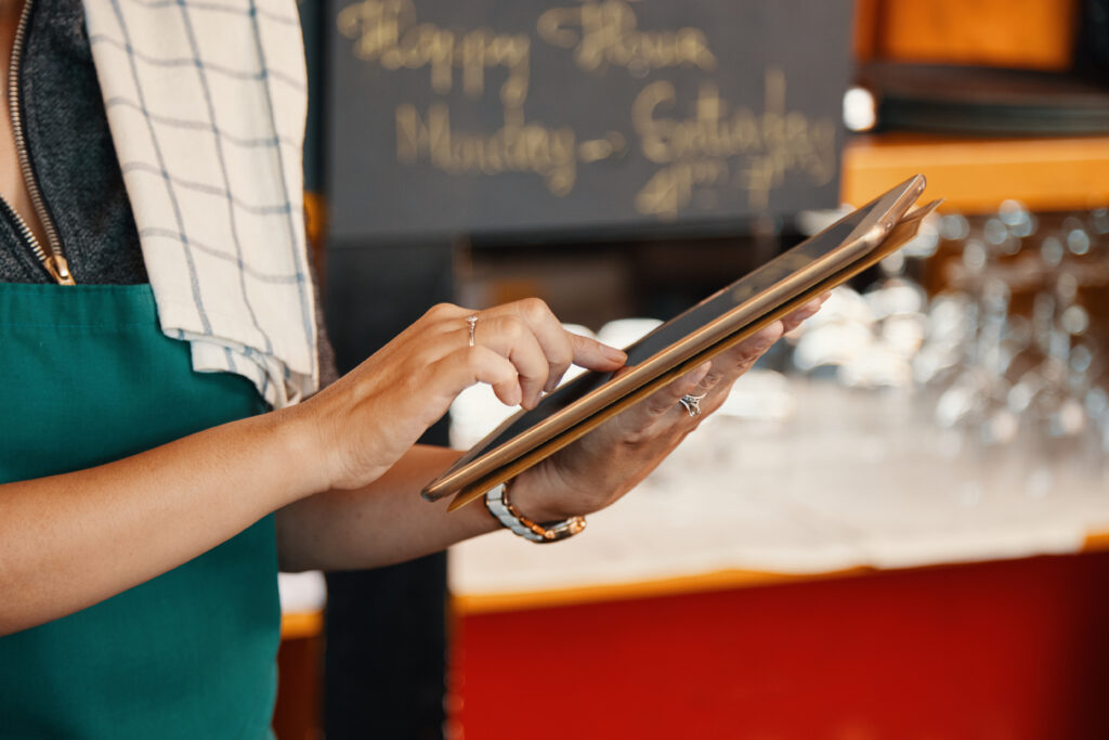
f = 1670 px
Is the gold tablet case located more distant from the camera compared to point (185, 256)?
no
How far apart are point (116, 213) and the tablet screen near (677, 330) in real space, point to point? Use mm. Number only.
300
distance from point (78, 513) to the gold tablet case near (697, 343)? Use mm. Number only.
265
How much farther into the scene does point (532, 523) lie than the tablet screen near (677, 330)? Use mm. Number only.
157
